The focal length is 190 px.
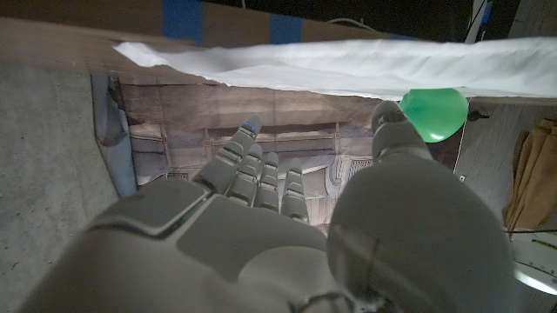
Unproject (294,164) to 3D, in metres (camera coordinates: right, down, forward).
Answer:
(0.060, 0.005, 0.932)

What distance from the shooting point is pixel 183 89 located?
792 mm

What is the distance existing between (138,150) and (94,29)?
2.716 ft

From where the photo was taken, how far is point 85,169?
0.651m

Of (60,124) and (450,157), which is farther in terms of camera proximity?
(450,157)

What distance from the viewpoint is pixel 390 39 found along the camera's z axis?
152mm

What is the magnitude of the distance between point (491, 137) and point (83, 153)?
278.4 centimetres

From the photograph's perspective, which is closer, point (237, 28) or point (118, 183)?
point (237, 28)

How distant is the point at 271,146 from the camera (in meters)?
0.901

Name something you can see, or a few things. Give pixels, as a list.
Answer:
- ball [432,110]

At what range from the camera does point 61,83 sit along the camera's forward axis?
1.843 ft

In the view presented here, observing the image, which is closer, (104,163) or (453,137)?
(104,163)

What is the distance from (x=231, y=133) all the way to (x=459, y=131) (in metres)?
1.270

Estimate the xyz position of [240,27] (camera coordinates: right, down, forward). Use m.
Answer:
(-0.027, -0.084, 0.128)

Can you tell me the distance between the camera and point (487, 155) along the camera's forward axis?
69.47 inches

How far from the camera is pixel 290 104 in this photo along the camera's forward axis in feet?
2.893

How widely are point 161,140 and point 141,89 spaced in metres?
0.194

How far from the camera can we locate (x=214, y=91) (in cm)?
80.8
